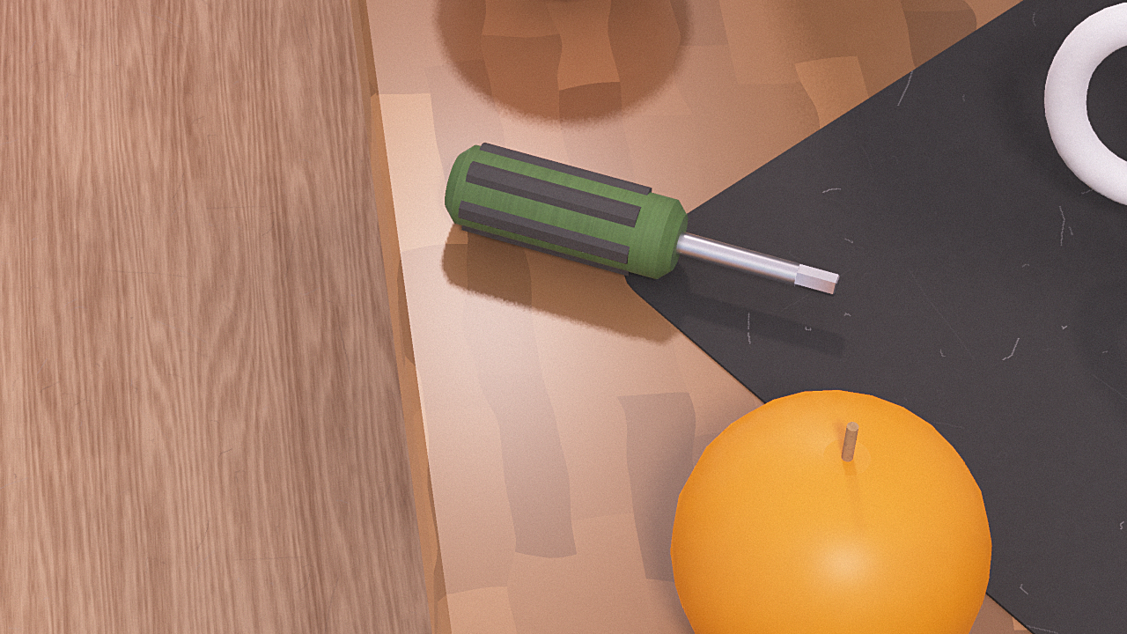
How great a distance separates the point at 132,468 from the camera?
1.546 metres

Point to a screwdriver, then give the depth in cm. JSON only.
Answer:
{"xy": [595, 219], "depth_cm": 75.0}

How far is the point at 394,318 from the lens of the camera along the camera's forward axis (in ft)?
2.548

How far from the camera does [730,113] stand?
0.803 metres

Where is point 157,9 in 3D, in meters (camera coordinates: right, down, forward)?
(-0.231, -0.175, 1.764)

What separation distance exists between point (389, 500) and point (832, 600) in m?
0.913

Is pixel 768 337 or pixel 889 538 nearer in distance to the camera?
pixel 889 538

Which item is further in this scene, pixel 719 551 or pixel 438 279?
pixel 438 279

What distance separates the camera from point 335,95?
5.658 ft

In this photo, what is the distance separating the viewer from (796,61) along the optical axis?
81.7 cm

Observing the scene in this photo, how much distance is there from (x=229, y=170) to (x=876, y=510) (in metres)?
1.077

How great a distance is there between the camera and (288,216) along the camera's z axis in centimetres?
166.3

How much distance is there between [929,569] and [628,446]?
10.7 centimetres

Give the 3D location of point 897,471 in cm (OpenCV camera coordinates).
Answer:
(7.0, 3.2, 64.8)

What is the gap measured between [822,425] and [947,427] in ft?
0.293

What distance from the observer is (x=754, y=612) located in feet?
2.115

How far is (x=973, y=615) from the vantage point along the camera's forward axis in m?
0.659
